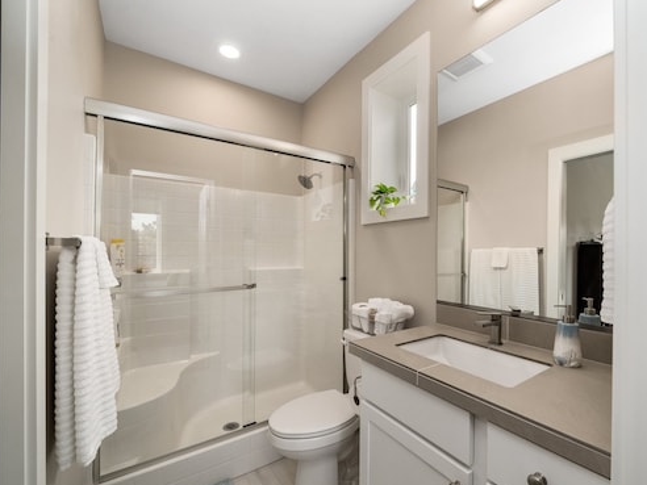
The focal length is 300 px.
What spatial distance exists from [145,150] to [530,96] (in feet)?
6.33

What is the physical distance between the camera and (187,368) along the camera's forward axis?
1937 mm

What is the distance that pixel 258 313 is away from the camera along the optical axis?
207cm

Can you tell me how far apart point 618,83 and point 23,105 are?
44.6 inches

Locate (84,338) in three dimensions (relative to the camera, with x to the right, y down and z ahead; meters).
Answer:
(-0.63, 0.26, 0.88)

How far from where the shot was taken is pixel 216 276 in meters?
1.99

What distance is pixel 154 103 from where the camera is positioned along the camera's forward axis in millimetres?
2247

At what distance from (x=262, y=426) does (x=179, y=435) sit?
17.5 inches

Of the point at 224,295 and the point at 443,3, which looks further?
the point at 224,295

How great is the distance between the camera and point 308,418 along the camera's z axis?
56.7 inches

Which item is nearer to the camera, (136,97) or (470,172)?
(470,172)

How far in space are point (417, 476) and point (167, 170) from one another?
1.95 m

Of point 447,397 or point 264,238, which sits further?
point 264,238

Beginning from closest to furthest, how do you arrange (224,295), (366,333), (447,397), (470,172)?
(447,397), (470,172), (366,333), (224,295)

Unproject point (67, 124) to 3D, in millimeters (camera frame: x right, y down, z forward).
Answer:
(-872, -409, 1161)

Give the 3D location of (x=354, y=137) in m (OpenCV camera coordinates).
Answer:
(0.23, -0.72, 2.06)

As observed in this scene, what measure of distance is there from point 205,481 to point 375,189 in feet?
6.10

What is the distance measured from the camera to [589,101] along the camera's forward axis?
89 cm

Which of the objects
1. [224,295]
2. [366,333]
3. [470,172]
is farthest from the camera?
[224,295]

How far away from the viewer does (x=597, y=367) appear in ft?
2.67

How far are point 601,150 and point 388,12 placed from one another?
4.52ft

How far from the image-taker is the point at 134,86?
2.20 metres

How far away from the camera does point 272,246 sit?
2.13 m
